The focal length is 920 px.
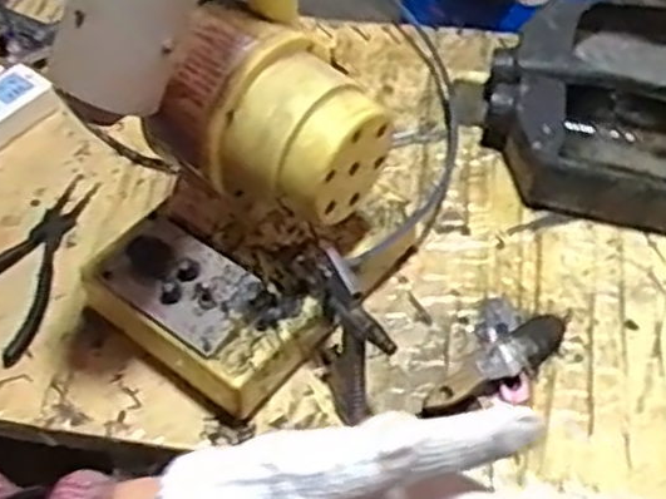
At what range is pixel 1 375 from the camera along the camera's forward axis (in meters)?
0.697

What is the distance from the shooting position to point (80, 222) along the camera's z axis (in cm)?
78.4

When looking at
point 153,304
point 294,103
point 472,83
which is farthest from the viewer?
point 472,83

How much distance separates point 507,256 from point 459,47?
261 millimetres

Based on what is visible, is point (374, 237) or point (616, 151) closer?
point (374, 237)

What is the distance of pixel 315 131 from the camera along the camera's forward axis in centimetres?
57.4

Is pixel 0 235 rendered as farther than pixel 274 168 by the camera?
Yes

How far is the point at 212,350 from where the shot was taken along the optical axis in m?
0.635

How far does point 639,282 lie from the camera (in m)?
0.745

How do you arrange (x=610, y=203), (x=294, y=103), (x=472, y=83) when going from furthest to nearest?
1. (x=472, y=83)
2. (x=610, y=203)
3. (x=294, y=103)

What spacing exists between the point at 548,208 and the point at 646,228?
8.0 cm

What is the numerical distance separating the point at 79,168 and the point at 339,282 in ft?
1.040

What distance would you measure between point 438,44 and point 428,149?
0.467 feet

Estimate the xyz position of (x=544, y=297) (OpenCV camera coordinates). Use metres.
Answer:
(0.167, 0.038, 0.734)

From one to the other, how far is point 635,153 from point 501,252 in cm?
16.8

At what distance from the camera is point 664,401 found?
678 mm

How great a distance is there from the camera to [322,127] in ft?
1.892

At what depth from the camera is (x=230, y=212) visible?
0.684 m

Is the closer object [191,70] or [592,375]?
[191,70]

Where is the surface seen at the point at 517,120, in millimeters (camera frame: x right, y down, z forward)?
(157, -110, 790)

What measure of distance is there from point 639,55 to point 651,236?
8.16 inches

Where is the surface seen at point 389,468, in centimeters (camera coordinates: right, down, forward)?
(2.0, 7.8, 32.9)

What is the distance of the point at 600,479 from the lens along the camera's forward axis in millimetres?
639
